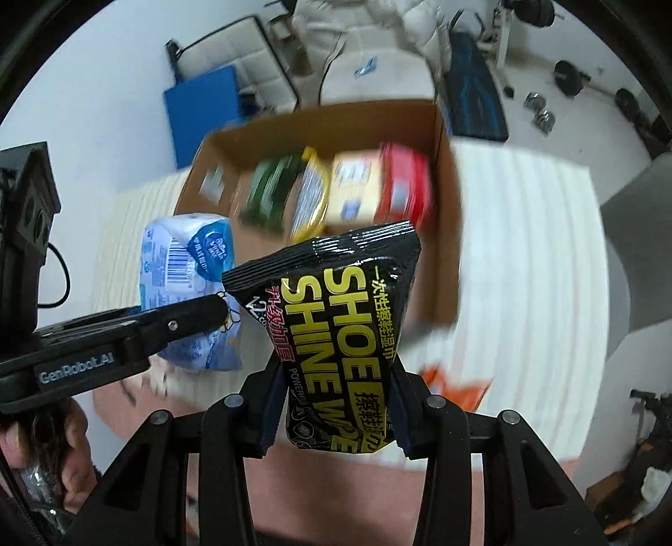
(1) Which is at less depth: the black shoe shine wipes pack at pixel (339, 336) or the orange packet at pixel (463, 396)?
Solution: The black shoe shine wipes pack.
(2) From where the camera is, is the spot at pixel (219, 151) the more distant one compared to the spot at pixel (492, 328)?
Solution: Yes.
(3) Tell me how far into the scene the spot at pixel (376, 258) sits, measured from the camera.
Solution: 8.9cm.
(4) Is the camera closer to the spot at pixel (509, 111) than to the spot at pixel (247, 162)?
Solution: No.
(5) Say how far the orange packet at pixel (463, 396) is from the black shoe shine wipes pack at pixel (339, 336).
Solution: 24.4cm.
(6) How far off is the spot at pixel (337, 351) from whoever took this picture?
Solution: 9.3cm.
